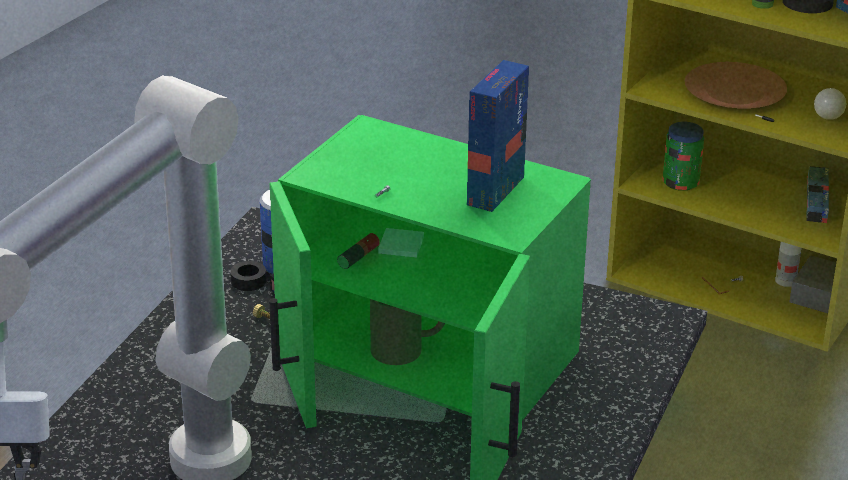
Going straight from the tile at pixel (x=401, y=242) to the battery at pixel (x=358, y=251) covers 7 cm.
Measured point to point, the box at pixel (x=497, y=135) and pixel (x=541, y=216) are 12 cm apart.
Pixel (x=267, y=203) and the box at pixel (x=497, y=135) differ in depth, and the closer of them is the box at pixel (x=497, y=135).
